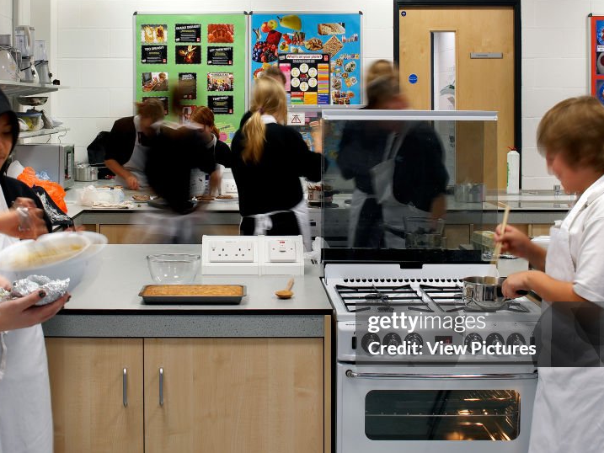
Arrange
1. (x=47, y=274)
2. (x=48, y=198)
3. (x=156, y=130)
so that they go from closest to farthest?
(x=47, y=274), (x=48, y=198), (x=156, y=130)

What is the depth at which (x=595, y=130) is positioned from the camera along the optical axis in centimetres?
212

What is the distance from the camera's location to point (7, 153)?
87.8 inches

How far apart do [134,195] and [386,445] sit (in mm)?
3453

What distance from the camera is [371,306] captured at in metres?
2.52

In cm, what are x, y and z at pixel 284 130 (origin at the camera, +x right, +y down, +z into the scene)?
(-9, -48, 414)

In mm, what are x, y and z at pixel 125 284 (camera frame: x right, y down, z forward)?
(-601, 197, 2829)

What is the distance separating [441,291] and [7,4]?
167 inches

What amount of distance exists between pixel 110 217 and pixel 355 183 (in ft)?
7.99

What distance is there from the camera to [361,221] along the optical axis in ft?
9.86

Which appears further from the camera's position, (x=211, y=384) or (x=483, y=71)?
(x=483, y=71)

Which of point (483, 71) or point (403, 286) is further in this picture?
point (483, 71)

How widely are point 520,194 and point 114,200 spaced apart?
9.15 ft

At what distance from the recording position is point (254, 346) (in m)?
2.48

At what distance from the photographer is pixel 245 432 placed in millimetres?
2494

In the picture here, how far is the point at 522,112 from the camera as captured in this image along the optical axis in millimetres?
6324

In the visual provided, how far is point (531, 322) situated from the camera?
2468 millimetres

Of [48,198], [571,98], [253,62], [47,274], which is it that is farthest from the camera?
[253,62]

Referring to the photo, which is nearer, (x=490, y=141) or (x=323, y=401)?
(x=323, y=401)

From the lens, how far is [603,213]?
204 centimetres

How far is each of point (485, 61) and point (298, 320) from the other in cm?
434

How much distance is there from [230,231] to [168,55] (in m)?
1.84

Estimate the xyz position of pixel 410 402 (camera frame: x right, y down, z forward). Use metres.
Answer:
(0.32, 0.52, 2.47)
